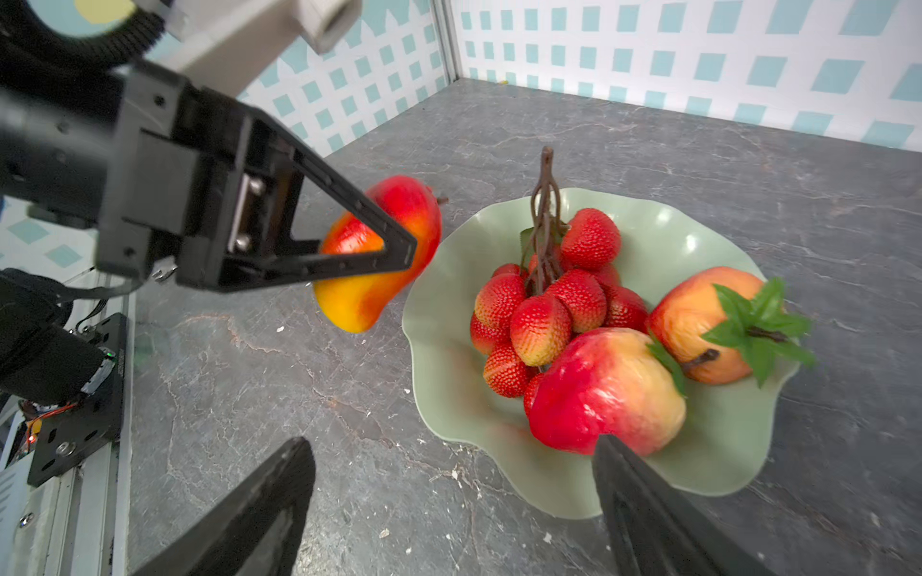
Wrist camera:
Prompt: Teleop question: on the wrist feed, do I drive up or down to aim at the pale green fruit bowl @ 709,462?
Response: down

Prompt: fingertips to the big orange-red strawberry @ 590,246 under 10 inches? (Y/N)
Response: Y

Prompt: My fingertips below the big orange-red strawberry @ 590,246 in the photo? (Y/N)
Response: Y

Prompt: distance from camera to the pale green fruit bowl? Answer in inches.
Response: 5.8

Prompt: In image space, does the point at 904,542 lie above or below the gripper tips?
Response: below

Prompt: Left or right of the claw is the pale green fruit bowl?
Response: right

